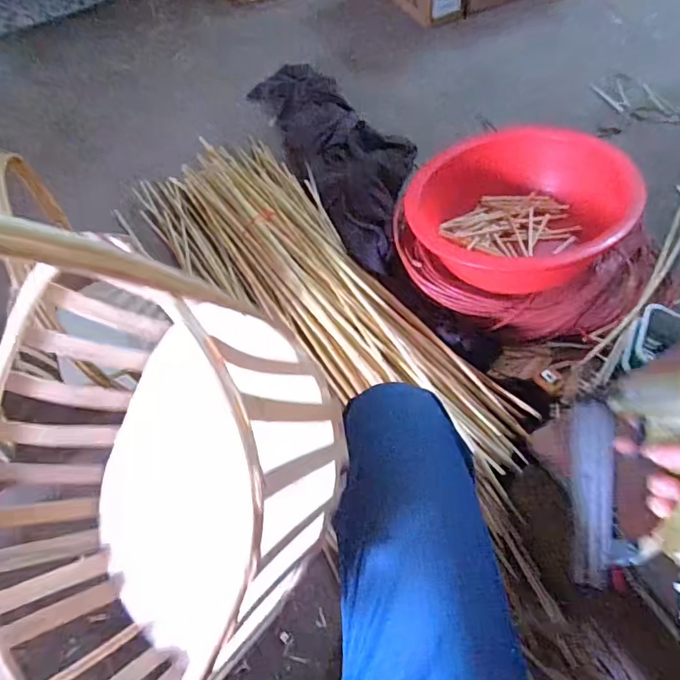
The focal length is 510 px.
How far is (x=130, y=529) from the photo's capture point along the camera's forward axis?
1.635 ft

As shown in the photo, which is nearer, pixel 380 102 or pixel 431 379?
pixel 431 379

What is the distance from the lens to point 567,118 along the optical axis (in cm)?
163.8

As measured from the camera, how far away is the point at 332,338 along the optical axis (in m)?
1.018

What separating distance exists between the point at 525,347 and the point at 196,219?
2.759 feet

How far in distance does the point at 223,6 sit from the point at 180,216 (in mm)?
1133

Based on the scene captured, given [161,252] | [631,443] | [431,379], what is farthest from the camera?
[161,252]

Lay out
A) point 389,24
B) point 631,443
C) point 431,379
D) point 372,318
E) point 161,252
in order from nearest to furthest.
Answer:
point 631,443, point 431,379, point 372,318, point 161,252, point 389,24

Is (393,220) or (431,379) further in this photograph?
(393,220)

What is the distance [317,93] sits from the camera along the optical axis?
1567 millimetres

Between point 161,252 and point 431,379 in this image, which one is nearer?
point 431,379

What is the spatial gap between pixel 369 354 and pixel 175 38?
5.237 feet

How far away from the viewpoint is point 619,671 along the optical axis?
66.7cm

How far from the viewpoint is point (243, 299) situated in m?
1.141

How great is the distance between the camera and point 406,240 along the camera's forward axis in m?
1.096

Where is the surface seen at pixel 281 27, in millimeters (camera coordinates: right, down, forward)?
(-202, -1110, 1930)

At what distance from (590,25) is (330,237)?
1413 mm

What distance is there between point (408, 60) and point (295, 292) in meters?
1.119

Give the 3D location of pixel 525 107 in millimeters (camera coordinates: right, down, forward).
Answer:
(611, -756, 1685)

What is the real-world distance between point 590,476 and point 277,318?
754 mm

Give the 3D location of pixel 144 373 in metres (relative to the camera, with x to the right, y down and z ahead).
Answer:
(-0.173, 0.031, 0.468)

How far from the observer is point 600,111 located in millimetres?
1617

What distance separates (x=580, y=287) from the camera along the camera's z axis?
1024 mm
